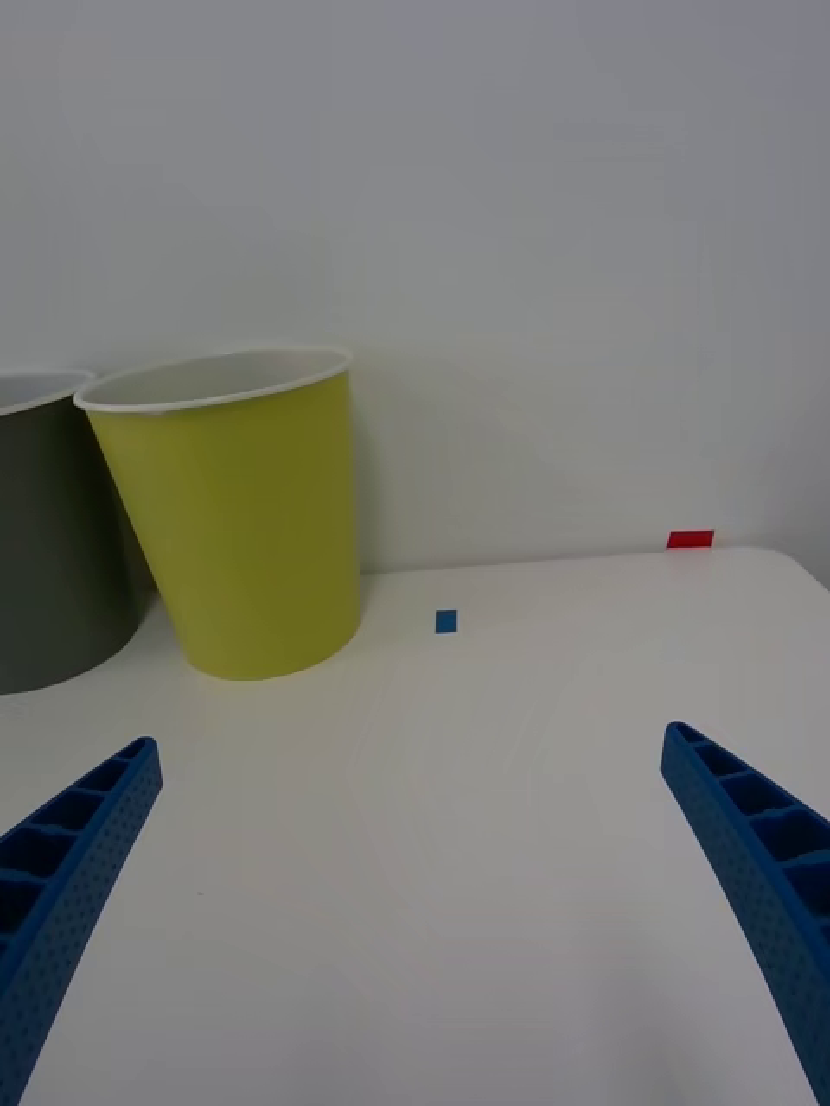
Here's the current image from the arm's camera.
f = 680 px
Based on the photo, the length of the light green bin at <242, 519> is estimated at 28.5 cm.
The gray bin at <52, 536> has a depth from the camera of 52.0 cm.
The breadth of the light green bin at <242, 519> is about 16.7 cm.
